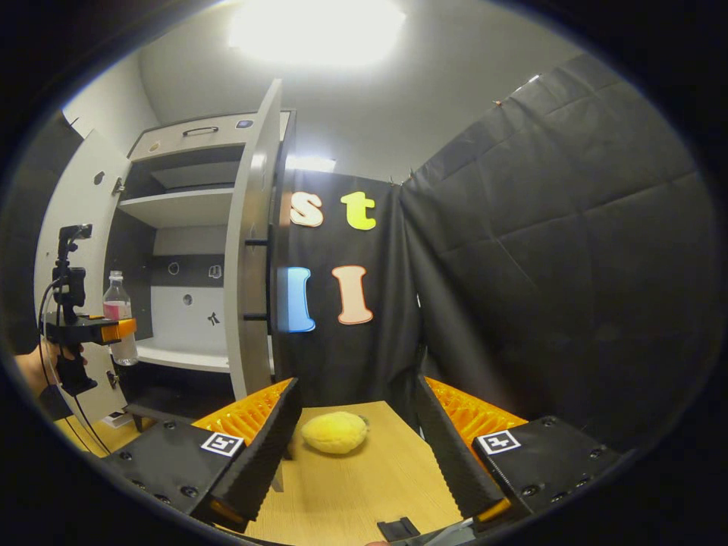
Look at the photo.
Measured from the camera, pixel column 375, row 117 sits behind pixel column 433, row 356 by 73 cm.
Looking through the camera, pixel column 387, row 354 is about 110 cm away.
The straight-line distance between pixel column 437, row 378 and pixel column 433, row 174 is 112 cm.
